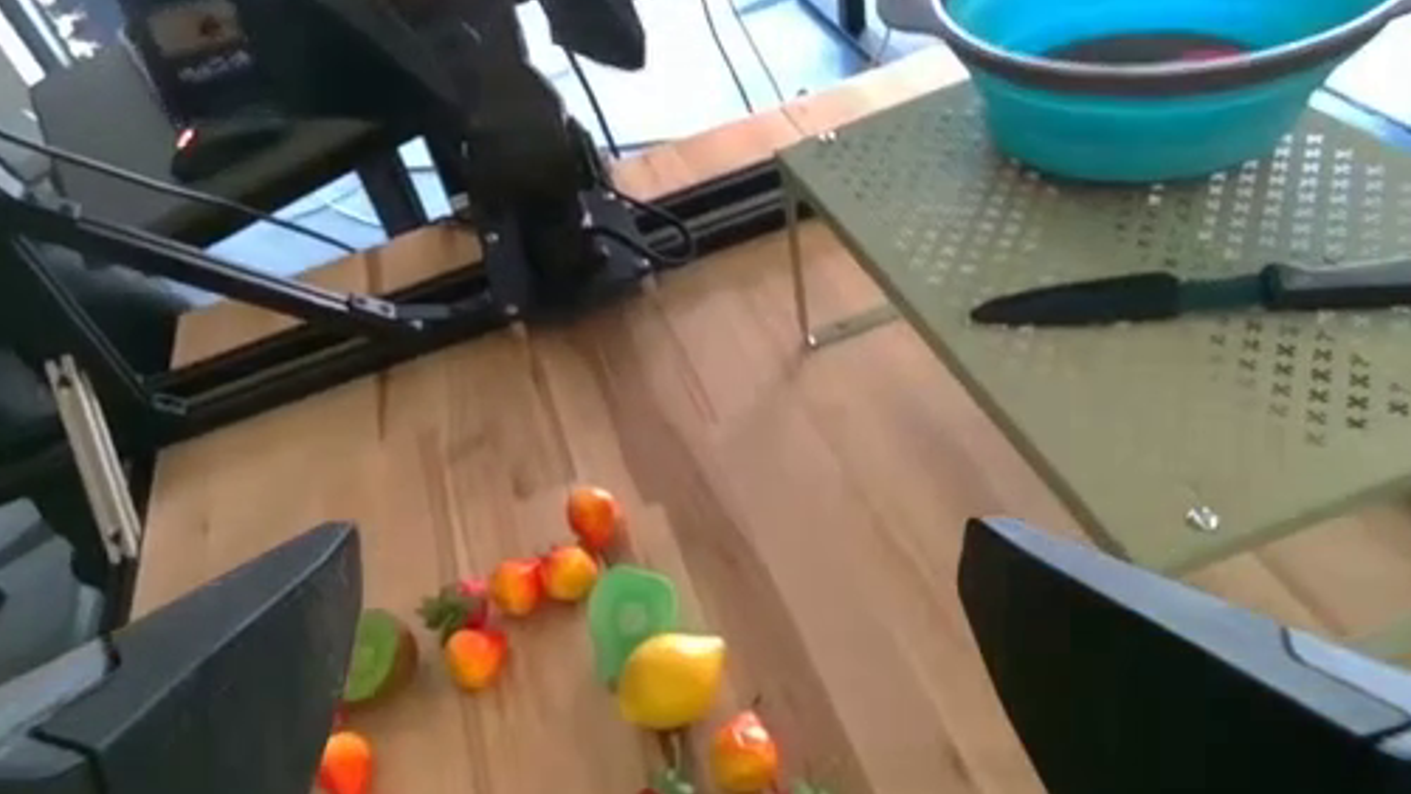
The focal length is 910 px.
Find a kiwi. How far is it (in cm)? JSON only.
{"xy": [384, 660], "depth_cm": 49.4}
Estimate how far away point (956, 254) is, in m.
0.432
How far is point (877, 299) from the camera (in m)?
0.649
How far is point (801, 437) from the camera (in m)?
0.579
